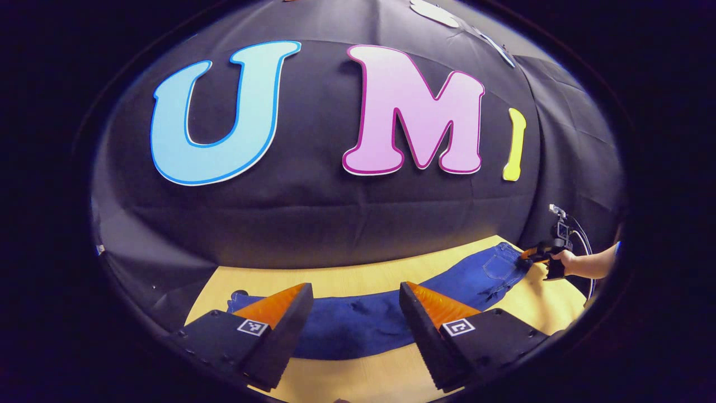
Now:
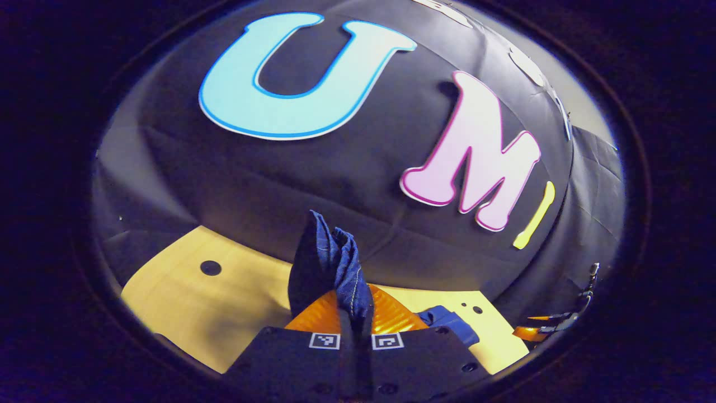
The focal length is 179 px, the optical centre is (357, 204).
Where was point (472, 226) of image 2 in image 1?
[443, 176]
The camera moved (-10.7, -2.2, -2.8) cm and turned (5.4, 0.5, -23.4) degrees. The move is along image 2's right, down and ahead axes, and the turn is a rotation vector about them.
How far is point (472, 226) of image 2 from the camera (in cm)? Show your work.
Same point in image 1: (443, 176)
Lens distortion: too large to triangulate
Estimated depth: about 38.0 cm
